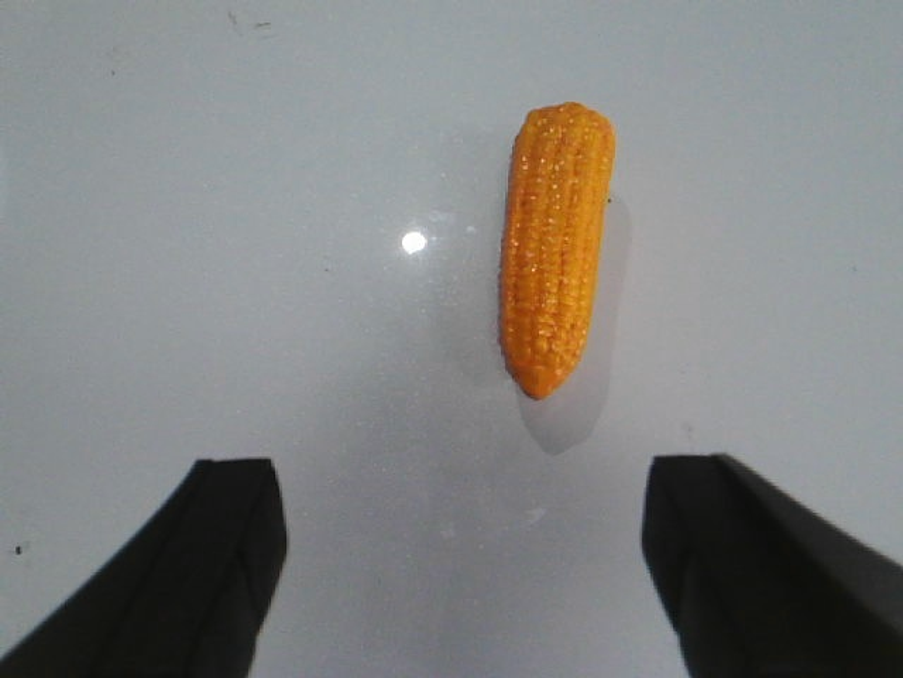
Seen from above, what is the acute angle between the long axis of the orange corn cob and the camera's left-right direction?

78 degrees.

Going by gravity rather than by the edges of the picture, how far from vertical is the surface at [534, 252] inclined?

81 degrees.

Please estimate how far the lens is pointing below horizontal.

66 degrees.

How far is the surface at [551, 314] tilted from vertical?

73 degrees.

